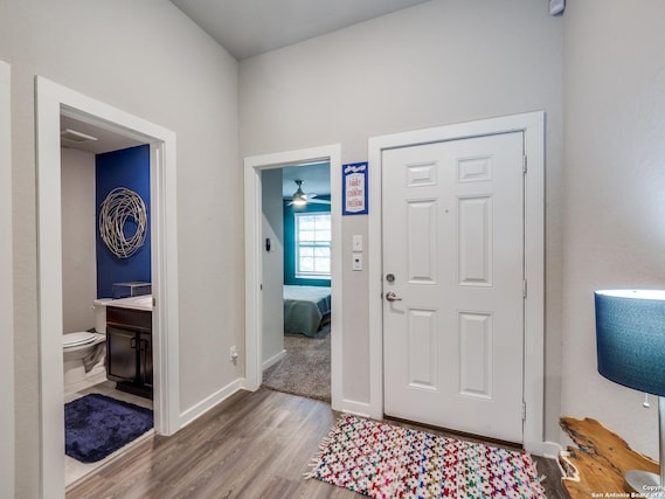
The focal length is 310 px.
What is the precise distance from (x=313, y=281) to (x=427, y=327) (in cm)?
525

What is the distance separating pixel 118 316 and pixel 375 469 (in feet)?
7.44

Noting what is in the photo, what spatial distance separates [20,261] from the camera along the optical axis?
1.26m

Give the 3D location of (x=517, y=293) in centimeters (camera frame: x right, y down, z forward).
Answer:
(113, 27, 195)

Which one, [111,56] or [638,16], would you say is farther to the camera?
[111,56]

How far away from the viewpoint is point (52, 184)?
53.4 inches

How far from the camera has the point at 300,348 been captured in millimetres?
3733

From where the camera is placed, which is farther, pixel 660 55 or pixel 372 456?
pixel 372 456

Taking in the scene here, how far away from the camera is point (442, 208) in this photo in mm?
2082

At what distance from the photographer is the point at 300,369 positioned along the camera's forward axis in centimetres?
309

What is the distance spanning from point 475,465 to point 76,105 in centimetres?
285

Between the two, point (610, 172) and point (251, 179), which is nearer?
point (610, 172)

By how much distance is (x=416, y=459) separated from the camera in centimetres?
180

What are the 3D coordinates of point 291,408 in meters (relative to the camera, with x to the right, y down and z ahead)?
(-0.33, 1.24, 2.38)

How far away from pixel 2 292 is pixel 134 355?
4.66ft

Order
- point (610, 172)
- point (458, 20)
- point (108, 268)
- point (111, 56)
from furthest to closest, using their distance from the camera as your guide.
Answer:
point (108, 268) > point (458, 20) > point (111, 56) > point (610, 172)

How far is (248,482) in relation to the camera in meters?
1.62

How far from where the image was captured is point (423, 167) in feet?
6.97

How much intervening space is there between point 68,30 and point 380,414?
2906mm

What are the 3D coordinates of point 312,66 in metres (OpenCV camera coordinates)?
(-0.16, -1.45, 2.40)

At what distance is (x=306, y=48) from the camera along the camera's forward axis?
242 centimetres

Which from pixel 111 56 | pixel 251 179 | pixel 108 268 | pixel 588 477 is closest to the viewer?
pixel 588 477

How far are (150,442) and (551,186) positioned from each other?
2955 mm
